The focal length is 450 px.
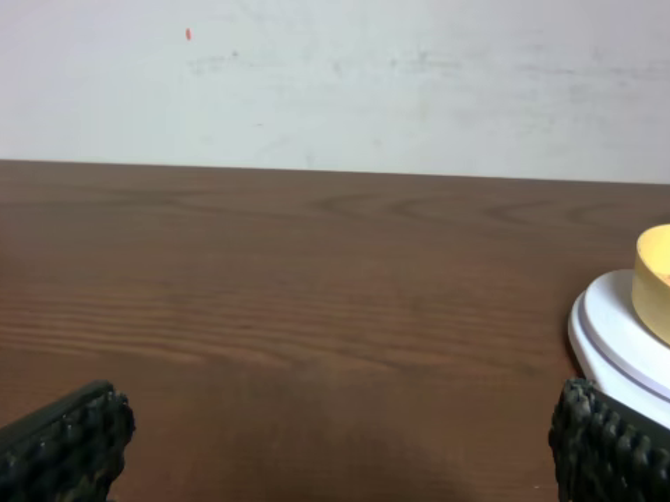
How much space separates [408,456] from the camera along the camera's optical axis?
0.851 ft

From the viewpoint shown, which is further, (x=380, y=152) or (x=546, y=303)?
(x=380, y=152)

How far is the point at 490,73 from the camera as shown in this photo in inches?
20.93

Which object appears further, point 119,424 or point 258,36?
point 258,36

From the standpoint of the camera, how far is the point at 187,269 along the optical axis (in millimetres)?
412

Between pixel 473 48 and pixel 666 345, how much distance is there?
379 millimetres

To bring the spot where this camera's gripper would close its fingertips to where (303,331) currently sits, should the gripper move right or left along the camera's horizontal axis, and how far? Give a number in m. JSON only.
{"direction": "left", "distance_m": 0.025}

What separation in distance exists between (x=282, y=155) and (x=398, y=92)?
0.551 ft

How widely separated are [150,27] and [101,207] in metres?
0.214

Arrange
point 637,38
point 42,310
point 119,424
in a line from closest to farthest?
point 119,424 < point 42,310 < point 637,38

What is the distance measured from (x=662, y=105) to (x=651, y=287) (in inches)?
15.21

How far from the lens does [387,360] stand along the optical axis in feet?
1.059

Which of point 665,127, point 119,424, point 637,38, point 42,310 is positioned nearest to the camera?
point 119,424

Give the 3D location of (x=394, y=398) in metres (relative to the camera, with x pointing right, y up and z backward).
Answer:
(0.039, -0.096, -0.294)

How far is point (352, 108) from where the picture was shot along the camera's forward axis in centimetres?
56.1

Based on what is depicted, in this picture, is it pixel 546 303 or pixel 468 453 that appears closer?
pixel 468 453

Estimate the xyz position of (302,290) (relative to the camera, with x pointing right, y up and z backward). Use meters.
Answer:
(-0.028, -0.034, -0.389)

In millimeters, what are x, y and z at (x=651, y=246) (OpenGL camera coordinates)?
(225, 3, -315)

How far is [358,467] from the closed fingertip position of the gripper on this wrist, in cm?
18.1

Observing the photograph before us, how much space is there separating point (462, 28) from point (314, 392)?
43.3cm

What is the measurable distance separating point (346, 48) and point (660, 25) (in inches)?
13.94

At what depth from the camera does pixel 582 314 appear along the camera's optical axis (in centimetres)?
32.0

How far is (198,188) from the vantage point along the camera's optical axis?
1.822 ft

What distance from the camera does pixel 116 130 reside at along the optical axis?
589mm

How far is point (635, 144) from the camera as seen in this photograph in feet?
1.868

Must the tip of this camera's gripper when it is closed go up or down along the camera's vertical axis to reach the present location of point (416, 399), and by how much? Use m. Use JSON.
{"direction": "down", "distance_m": 0.063}

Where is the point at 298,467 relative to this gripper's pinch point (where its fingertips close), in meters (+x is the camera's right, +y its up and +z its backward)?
(-0.022, -0.087, -0.158)
